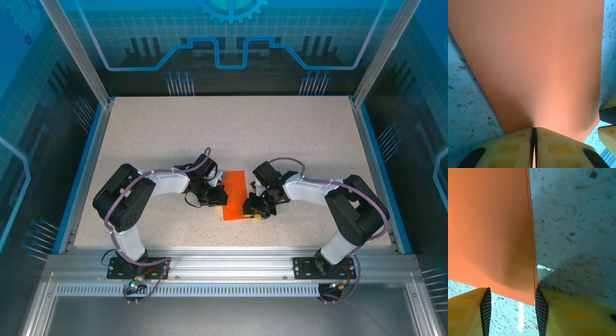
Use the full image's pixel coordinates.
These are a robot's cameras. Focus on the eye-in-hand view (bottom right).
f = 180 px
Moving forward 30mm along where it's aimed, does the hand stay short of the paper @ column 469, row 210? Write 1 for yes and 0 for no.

0

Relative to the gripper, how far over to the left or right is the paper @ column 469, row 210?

Left: 22mm

